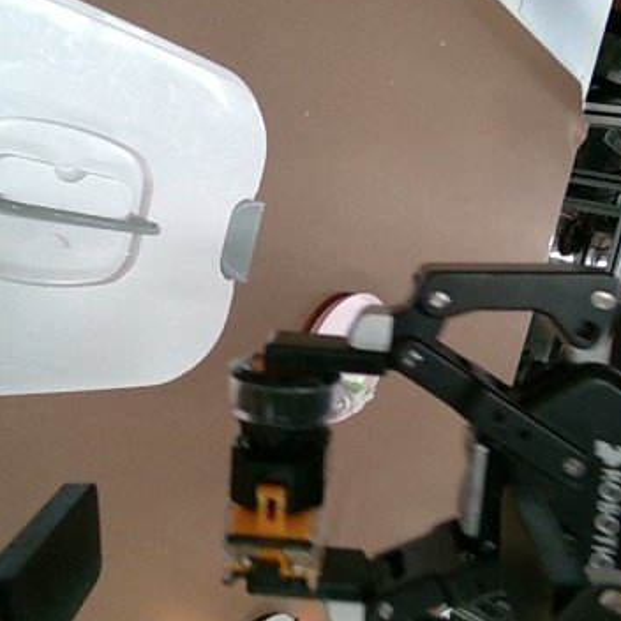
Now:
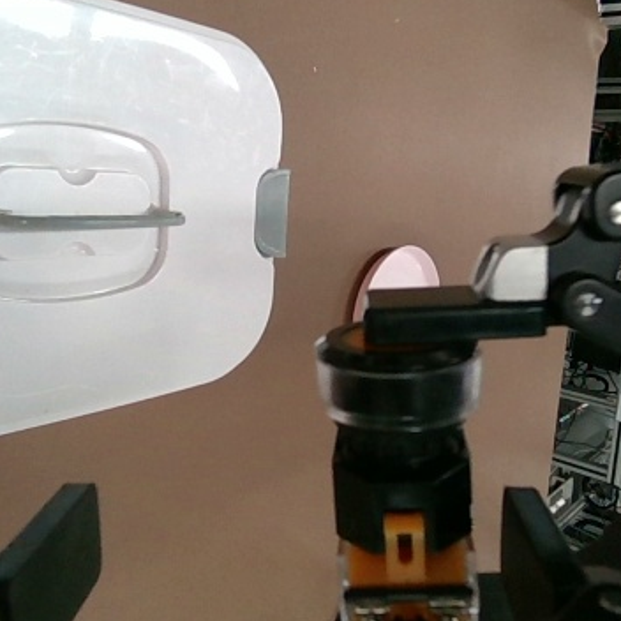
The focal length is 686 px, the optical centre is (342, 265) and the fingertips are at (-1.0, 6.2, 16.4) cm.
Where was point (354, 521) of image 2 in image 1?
[241, 488]
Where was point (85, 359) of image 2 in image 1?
[45, 341]
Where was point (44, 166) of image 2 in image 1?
[41, 160]
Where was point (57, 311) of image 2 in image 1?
[28, 293]
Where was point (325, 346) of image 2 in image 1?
[238, 366]
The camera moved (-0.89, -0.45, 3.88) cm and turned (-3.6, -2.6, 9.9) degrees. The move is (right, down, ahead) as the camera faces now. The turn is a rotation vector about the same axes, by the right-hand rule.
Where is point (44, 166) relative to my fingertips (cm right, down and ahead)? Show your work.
In image 1: (41, 160)
Lens distortion: small, but the point shifts too little to triangulate reliably
Depth by eye ≈ 35.9 cm
Right of the camera = (x − centre x) × depth / focal length = (44 − 342) × 35.9 / 686 = -15.6 cm
Down from the camera = (y − centre y) × depth / focal length = (166 − 265) × 35.9 / 686 = -5.2 cm
Offset = (right, down, depth) − fingertips = (-15.6, -5.2, 35.9) − (-1.0, 6.2, 16.4) = (-14.6, -11.4, 19.5) cm
Would closing now pinch that exact spot? no
